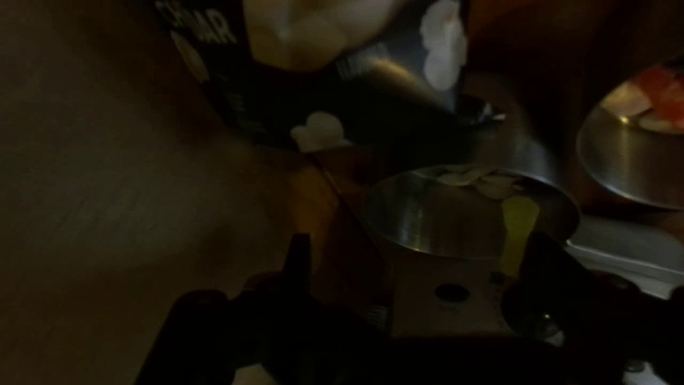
From the camera's viewpoint, the farther of the black popcorn bag @ [332, 96] and the round metal cup @ [427, 227] is the round metal cup.
The point at [255, 203] lies at roughly 200mm from the camera.
Measured from the camera, the point at [379, 91] is 101mm away.
The camera sees the point at [20, 365] at a depth of 117mm.
The distance from the camera to the point at [625, 187] minus the distance to the point at [297, 59] comes out to 38mm.
